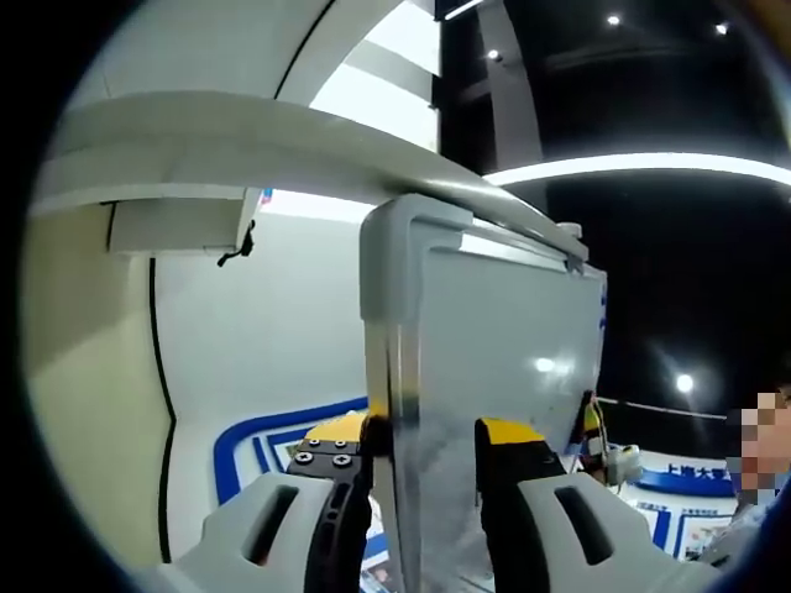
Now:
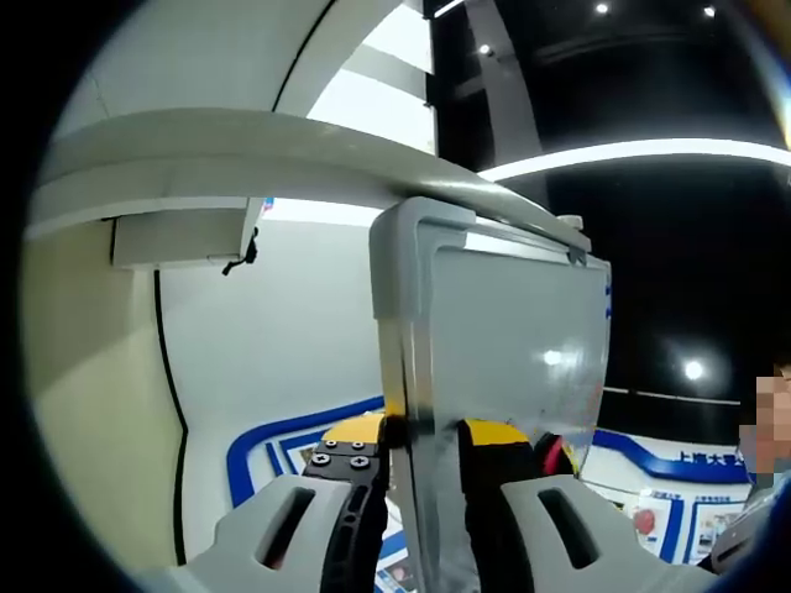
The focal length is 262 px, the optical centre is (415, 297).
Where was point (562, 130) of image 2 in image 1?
[566, 138]
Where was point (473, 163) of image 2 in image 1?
[476, 166]
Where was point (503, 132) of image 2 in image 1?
[506, 137]
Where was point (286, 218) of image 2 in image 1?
[282, 211]
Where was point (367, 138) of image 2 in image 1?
[367, 130]
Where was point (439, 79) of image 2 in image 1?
[445, 82]
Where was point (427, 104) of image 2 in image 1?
[431, 106]
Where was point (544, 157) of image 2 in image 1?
[547, 164]
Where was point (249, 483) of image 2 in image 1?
[235, 478]
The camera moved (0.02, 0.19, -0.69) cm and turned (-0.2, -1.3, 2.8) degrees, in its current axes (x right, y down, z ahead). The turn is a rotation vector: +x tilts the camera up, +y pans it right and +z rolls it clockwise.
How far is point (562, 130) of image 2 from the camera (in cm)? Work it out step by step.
In image 1: (566, 138)
Lens distortion: too large to triangulate
Depth ≈ 160.8 cm
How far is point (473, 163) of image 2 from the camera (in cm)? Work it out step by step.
In image 1: (476, 166)
Lens distortion: too large to triangulate
Depth ≈ 242.0 cm
